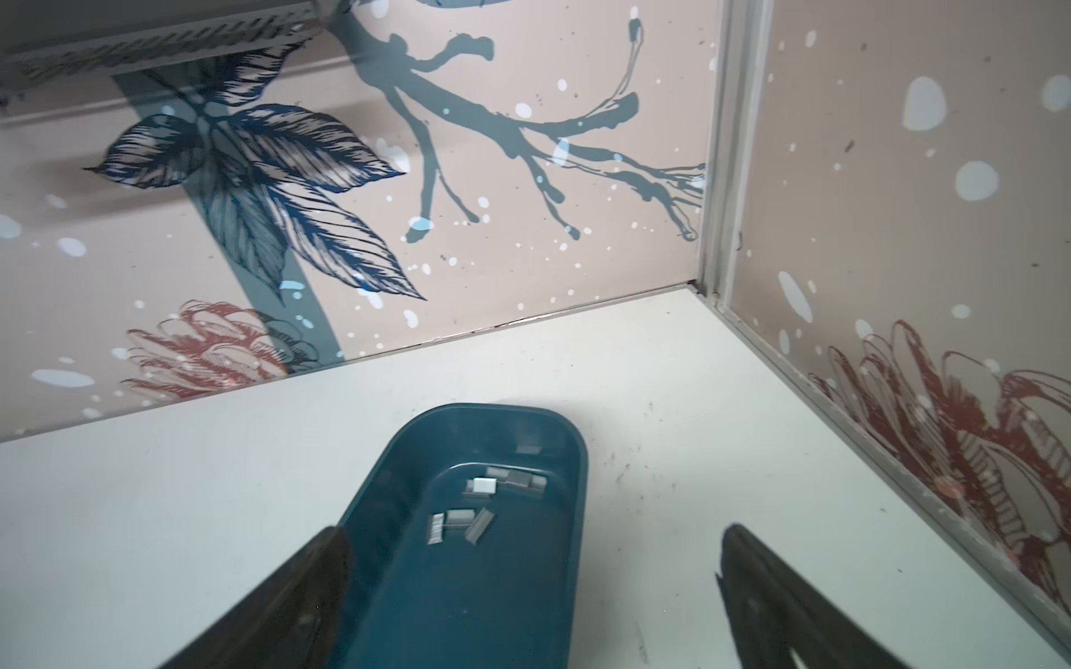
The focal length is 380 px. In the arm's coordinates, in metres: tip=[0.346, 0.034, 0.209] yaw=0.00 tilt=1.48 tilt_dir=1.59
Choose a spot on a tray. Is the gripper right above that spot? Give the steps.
Tray: pixel (579, 463)
Where the gripper would land: below the picture
Offset right in the picture: about 0.016 m
Offset up in the picture: about 0.128 m
Picture right, in the arm's axes = (cos(yaw), sin(yaw)) = (cos(0.00), sin(0.00)) = (1.000, 0.000)
Picture up, in the arm's axes = (-sin(yaw), cos(yaw)) = (0.000, 1.000)
Move = offset right * picture right + offset up * picture up = 0.016 * (1.000, 0.000) + 0.128 * (0.000, 1.000) = (0.016, 0.128) m
Goal = tip + move = (0.346, 0.034) + (0.016, 0.128) = (0.362, 0.162) m
Length of the move = sqrt(0.016^2 + 0.128^2) = 0.129 m
Lined up (within 0.02 m)? 0.129 >= 0.02, so no
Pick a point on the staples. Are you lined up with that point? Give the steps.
Staples: pixel (463, 518)
Where the gripper would land: below the picture
Offset right in the picture: about -0.085 m
Offset up in the picture: about 0.135 m
Picture right, in the arm's axes = (cos(yaw), sin(yaw)) = (cos(0.00), sin(0.00)) = (1.000, 0.000)
Picture up, in the arm's axes = (-sin(yaw), cos(yaw)) = (0.000, 1.000)
Move = offset right * picture right + offset up * picture up = -0.085 * (1.000, 0.000) + 0.135 * (0.000, 1.000) = (-0.085, 0.135) m
Goal = tip + move = (0.346, 0.034) + (-0.085, 0.135) = (0.261, 0.169) m
Length of the move = sqrt((-0.085)^2 + 0.135^2) = 0.160 m
Lined up (within 0.02 m)? 0.160 >= 0.02, so no
